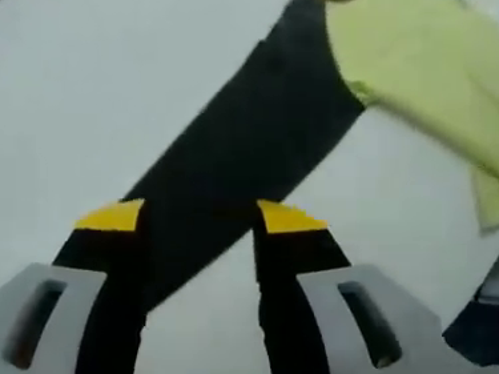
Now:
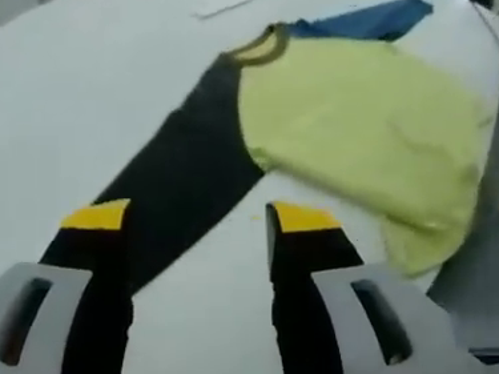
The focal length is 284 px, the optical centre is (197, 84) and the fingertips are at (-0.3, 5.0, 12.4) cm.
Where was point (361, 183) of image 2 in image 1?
[453, 126]
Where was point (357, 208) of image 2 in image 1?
[449, 151]
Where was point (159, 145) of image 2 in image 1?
[245, 78]
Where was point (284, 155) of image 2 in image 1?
[384, 90]
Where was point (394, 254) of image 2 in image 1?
[481, 203]
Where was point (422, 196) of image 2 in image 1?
out of view
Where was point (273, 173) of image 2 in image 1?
[373, 109]
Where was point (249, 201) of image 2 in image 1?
[350, 138]
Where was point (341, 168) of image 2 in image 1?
[436, 110]
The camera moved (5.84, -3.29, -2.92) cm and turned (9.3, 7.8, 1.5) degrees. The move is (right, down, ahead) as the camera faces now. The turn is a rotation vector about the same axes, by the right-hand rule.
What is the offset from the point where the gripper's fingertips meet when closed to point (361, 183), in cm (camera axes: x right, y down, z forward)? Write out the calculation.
In image 1: (453, 126)
Lens distortion: too large to triangulate
Depth: about 24.7 cm
Right of the camera: about 17.1 cm
Down from the camera: about 10.3 cm
Offset = (right, down, depth) - fingertips = (17.1, 10.3, 24.7) - (-0.3, 5.0, 12.4) = (17.4, 5.3, 12.3) cm
Would the fingertips close on that exact spot? no
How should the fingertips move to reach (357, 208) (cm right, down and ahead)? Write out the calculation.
In image 1: (449, 151)
Lens distortion: too large to triangulate
Depth: about 23.1 cm
Right of the camera: about 16.0 cm
Down from the camera: about 12.4 cm
Offset = (right, down, depth) - fingertips = (16.0, 12.4, 23.1) - (-0.3, 5.0, 12.4) = (16.3, 7.4, 10.7) cm
Would the fingertips close on that exact spot? no
